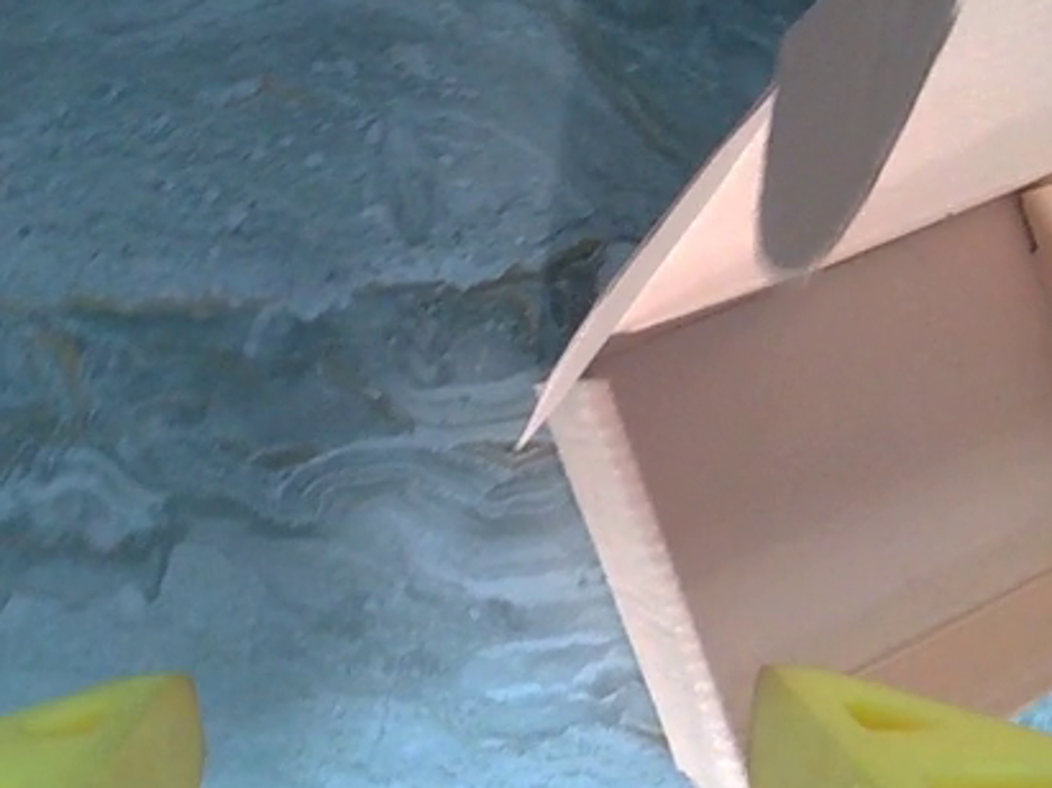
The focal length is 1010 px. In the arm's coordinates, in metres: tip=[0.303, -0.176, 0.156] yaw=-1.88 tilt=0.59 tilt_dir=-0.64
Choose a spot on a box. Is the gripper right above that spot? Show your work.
Box: pixel (881, 477)
Going straight down, the gripper lands at: (343, 571)
Gap right in the picture ≈ 0.138 m
Gap up in the picture ≈ 0.020 m
Picture right, in the arm's axes = (cos(yaw), sin(yaw)) = (cos(-1.88), sin(-1.88)) = (-0.304, -0.953)
Picture up, in the arm's axes = (-sin(yaw), cos(yaw)) = (0.953, -0.304)
Move = gap right × picture right + gap up × picture up = 0.138 × (-0.304, -0.953) + 0.020 × (0.953, -0.304) = (-0.023, -0.138) m
Target = tip + move = (0.303, -0.176) + (-0.023, -0.138) = (0.280, -0.314) m
Length of the move = √((-0.023)² + (-0.138)²) = 0.140 m
Lined up (within 0.02 m)? 0.140 ≥ 0.02, so no
